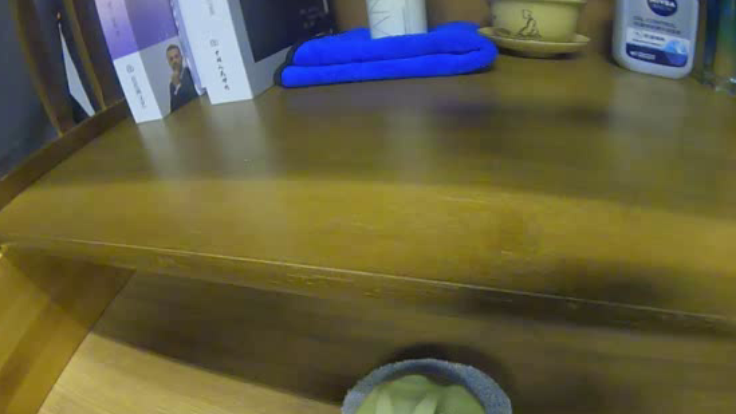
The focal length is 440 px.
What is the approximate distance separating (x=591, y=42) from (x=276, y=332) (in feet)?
1.205

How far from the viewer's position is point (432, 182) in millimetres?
148

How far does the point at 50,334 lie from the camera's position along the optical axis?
245 mm

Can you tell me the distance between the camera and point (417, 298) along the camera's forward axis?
10.8cm

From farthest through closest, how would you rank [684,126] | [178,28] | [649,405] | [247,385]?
[178,28] > [247,385] > [684,126] > [649,405]

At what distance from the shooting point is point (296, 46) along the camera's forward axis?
0.280 metres

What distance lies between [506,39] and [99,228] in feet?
0.944

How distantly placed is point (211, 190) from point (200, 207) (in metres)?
0.012

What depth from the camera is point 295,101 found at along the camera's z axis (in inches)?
10.06

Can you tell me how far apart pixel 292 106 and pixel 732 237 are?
0.731 ft

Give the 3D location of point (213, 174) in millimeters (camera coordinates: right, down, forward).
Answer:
(-66, -18, 183)

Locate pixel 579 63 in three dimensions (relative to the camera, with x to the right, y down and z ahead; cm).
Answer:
(14.9, -13.1, 28.5)

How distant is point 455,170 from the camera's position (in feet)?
0.504

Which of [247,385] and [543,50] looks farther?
[543,50]

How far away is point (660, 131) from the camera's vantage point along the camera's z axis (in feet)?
0.573

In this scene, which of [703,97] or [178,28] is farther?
[178,28]

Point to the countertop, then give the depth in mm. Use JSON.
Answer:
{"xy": [477, 196], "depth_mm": 138}

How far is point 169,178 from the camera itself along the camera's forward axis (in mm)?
190
